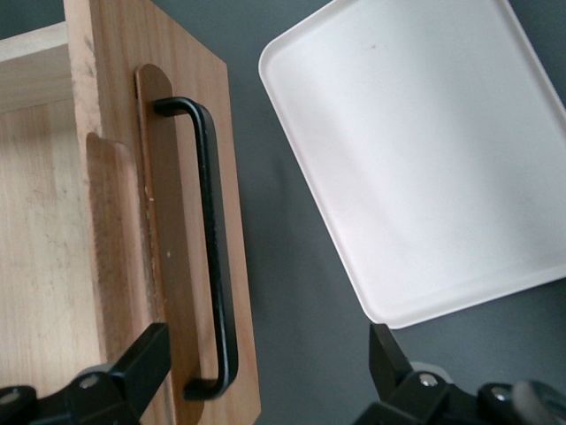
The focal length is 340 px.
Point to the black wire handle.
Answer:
(212, 257)

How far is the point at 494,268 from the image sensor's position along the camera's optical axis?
0.37m

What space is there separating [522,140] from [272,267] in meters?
0.32

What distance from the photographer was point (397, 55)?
39.1 centimetres

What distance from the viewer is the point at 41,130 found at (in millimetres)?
298

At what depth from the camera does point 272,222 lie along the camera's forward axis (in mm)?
450

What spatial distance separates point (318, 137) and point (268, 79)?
103mm

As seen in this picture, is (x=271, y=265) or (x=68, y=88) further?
(x=271, y=265)

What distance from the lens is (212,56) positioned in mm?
239

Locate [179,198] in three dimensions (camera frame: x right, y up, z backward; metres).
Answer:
(-0.057, 0.008, -0.181)

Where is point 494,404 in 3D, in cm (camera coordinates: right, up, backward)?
(5.2, -4.8, -8.5)

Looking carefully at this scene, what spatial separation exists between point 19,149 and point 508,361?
1.767 ft

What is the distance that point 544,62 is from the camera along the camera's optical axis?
1.146ft

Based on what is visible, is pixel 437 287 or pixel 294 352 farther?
pixel 294 352

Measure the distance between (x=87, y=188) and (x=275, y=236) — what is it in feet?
1.05

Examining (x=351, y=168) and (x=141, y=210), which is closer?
(x=141, y=210)

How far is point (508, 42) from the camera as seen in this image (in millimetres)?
357

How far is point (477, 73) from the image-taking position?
368 mm
